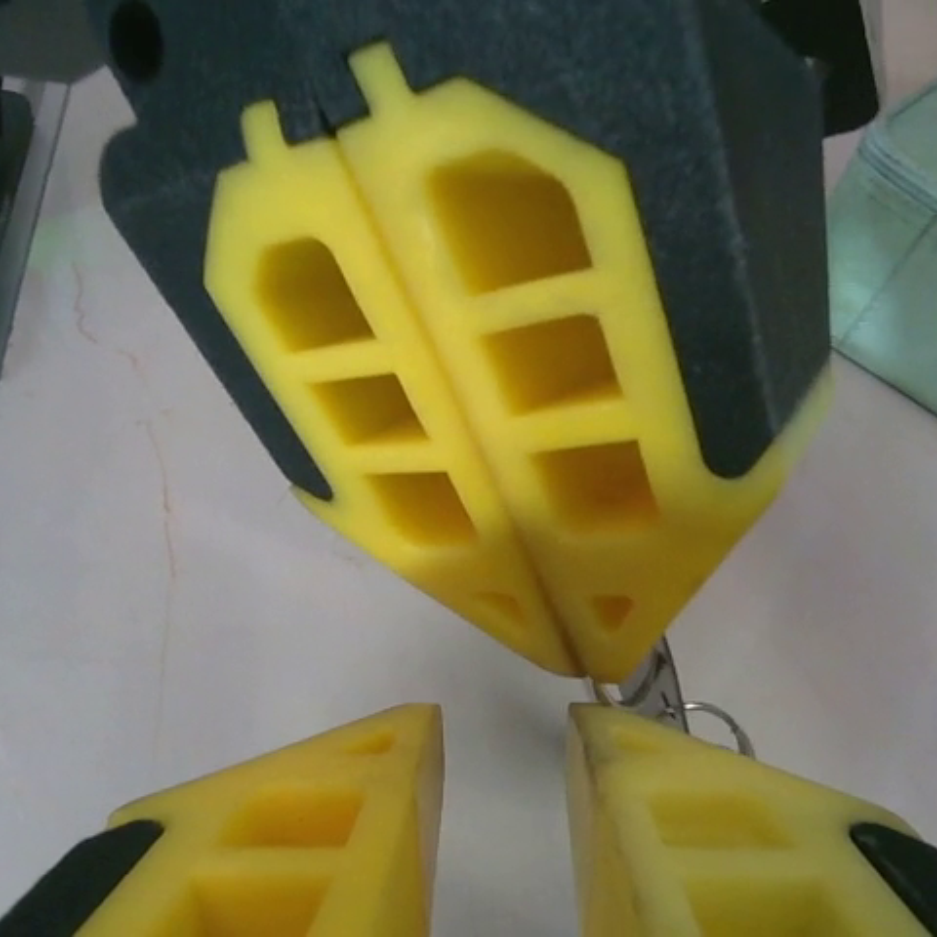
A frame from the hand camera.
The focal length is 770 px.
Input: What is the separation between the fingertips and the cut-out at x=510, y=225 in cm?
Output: 6.5
